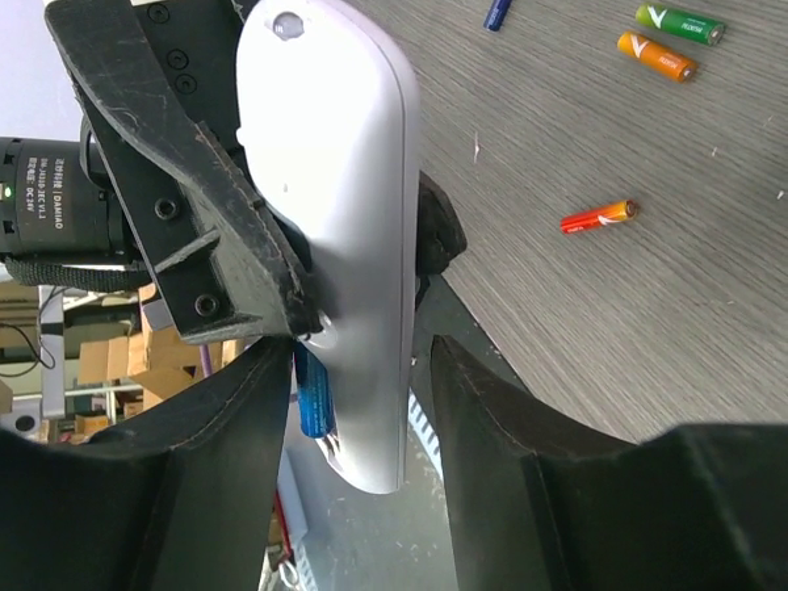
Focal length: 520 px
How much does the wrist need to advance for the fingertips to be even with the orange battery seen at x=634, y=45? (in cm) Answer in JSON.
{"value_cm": 17.3}
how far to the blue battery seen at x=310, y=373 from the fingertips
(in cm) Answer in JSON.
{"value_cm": 3.0}
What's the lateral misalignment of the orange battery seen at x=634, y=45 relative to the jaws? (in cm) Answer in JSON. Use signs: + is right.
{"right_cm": 13.5}
